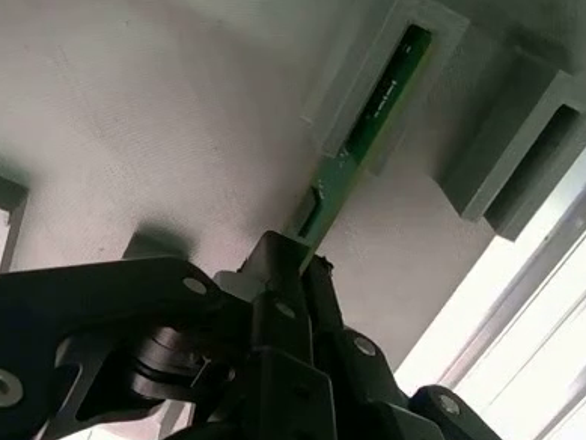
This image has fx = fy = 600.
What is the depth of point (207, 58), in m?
0.141
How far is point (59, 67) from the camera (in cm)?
14.3
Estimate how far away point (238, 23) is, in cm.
13.7
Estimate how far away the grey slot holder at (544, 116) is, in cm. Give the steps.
Real span: about 2.2 cm
Edges: (482, 123), (564, 174)
Apparent span = sqrt((564 - 482)^2 + (174 - 123)^2) = 97 px
Distance from the camera = focal length * real span / apparent span = 600 * 2.2 / 97 = 13.6 cm
